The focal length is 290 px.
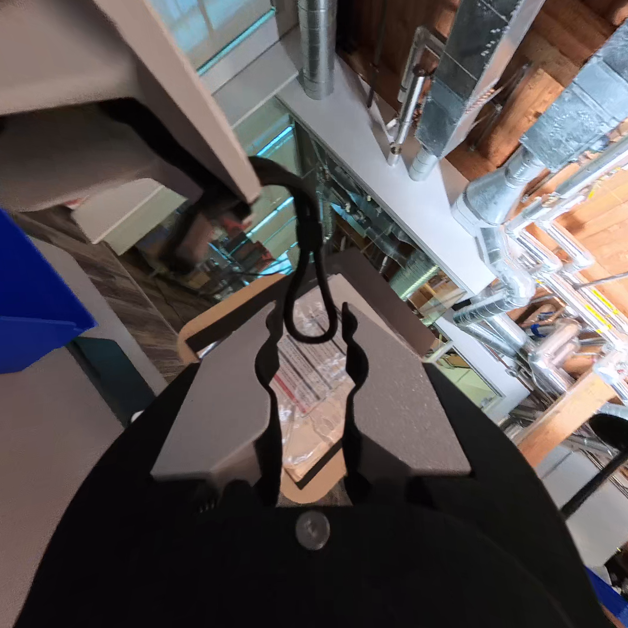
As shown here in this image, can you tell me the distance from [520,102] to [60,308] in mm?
3258

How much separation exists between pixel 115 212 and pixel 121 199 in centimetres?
13.8

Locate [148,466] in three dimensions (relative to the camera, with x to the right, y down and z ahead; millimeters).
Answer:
(-36, 34, 63)

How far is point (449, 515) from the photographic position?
0.05 m

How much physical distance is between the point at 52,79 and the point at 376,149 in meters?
3.42

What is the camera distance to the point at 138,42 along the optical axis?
2.78 inches

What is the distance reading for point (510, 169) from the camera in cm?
212.6

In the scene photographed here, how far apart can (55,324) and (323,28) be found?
3241 mm

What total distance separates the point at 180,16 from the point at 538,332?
455.0cm

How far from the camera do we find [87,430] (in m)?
0.37

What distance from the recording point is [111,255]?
307.9 centimetres

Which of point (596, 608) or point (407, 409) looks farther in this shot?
point (407, 409)

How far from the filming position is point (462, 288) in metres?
2.83

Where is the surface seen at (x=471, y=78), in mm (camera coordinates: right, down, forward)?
(949, -1405, 1809)

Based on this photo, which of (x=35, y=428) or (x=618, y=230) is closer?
(x=35, y=428)

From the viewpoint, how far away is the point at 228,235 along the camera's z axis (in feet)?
13.66

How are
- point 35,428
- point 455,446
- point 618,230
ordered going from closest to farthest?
point 455,446, point 35,428, point 618,230

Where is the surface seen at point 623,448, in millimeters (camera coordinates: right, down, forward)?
(1624, 711, 1476)

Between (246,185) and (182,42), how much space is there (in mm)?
3620

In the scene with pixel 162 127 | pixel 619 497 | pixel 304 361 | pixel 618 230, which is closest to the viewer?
pixel 162 127

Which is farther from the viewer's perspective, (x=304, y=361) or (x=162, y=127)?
(x=304, y=361)

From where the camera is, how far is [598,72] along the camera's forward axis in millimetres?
1401

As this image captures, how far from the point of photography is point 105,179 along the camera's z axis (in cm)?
9.9
